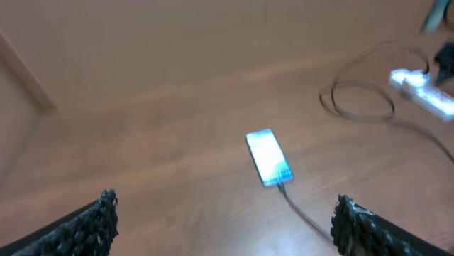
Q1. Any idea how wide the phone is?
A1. 0.076 meters

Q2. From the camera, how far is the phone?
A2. 0.573 meters

